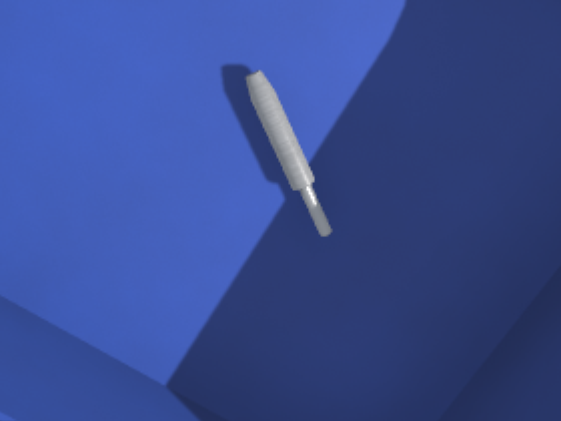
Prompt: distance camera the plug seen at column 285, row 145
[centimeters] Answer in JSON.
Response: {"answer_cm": 28.0}

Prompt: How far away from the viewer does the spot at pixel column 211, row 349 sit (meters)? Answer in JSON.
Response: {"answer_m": 0.305}

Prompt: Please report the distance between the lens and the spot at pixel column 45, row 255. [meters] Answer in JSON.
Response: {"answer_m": 0.295}

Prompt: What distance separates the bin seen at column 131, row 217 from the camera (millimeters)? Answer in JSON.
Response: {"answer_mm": 292}

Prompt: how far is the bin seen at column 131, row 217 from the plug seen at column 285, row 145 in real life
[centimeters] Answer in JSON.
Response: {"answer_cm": 5.6}

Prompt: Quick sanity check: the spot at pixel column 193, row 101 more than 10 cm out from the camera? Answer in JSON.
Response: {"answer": true}

